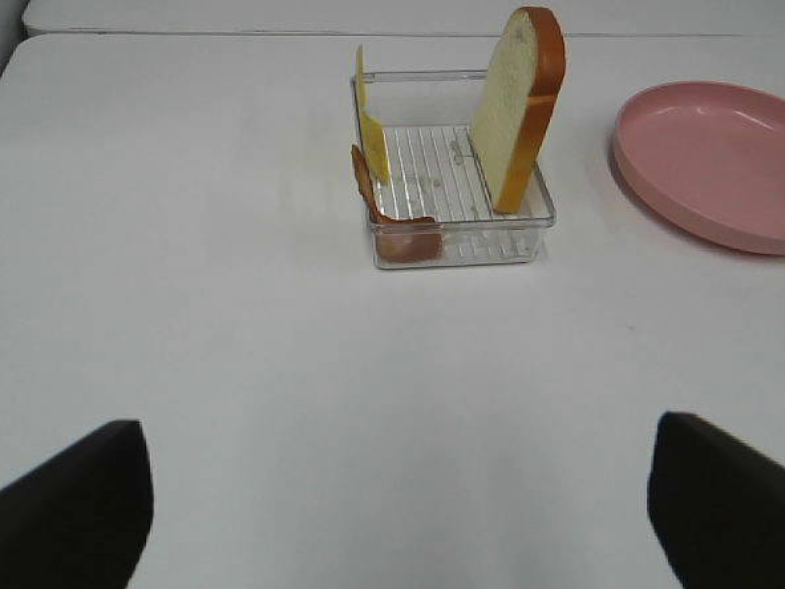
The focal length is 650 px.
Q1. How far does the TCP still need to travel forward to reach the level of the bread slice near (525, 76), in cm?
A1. 38.1 cm

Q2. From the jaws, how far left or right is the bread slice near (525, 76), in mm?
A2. Right by 93 mm

